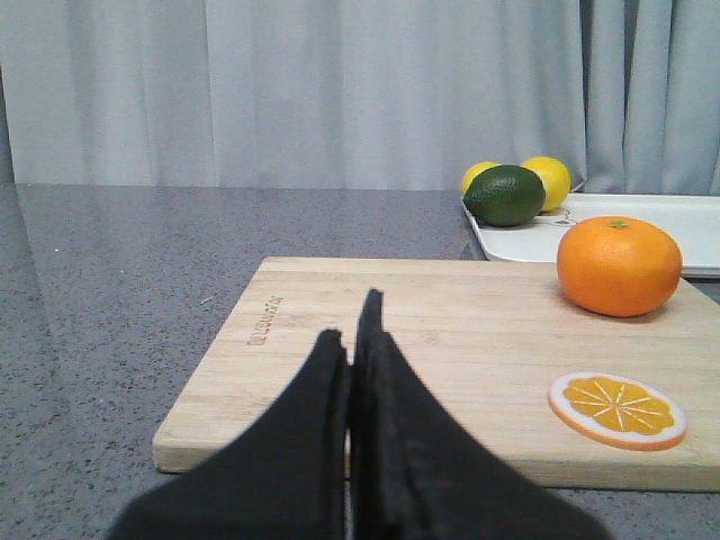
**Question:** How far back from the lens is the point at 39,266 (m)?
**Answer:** 0.487 metres

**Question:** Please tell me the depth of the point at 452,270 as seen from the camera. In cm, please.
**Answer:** 43.3 centimetres

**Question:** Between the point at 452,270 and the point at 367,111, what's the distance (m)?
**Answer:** 0.385 metres

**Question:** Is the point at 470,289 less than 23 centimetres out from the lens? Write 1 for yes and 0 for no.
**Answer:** 0

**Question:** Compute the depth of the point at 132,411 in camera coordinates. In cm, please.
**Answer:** 28.4 centimetres

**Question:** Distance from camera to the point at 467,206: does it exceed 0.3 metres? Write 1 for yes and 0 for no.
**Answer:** 1

